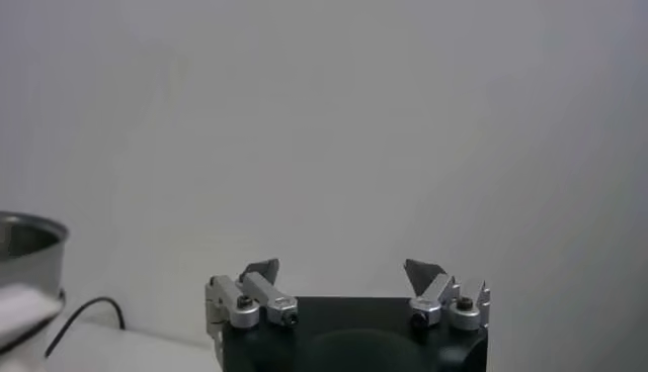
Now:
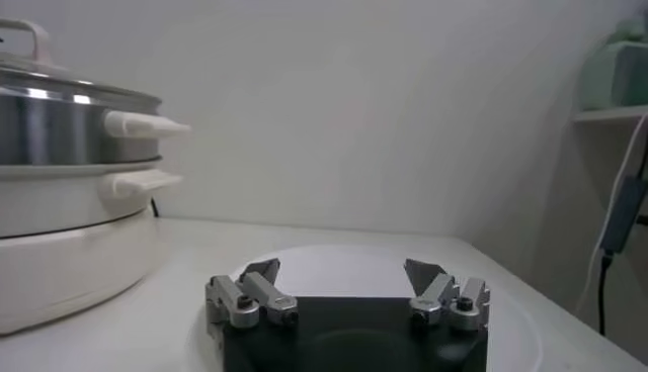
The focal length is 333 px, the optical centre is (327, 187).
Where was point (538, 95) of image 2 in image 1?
out of view
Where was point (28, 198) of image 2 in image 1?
out of view
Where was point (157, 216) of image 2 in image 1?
[123, 329]
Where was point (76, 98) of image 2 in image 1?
out of view
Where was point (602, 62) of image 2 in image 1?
out of view
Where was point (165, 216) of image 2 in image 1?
[132, 331]
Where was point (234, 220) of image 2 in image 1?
[208, 348]
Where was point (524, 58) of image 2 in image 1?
[634, 165]
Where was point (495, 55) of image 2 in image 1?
[583, 159]
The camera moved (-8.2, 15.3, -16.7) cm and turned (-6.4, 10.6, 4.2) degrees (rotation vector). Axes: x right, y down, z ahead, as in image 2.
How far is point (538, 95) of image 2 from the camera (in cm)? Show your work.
Match in image 1: out of view, so can't triangulate
Estimated depth ≈ 68.2 cm
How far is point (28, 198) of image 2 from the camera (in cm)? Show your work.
Match in image 1: out of view, so can't triangulate
Estimated depth ≈ 27.3 cm
